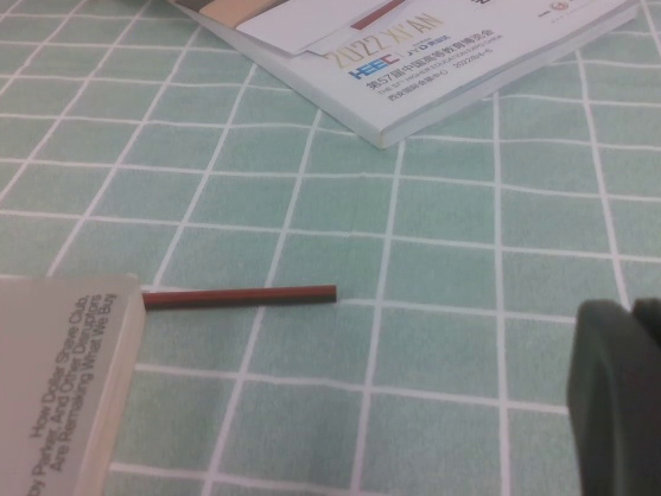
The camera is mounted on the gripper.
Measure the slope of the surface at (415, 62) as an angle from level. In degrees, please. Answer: About 1 deg.
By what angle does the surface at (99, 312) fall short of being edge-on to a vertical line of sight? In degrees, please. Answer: About 87 deg.
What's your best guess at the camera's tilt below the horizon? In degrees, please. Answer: About 44 deg.
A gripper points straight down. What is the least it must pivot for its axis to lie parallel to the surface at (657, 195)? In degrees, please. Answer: About 90 deg.
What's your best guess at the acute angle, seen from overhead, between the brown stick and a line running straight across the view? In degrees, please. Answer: About 1 deg.
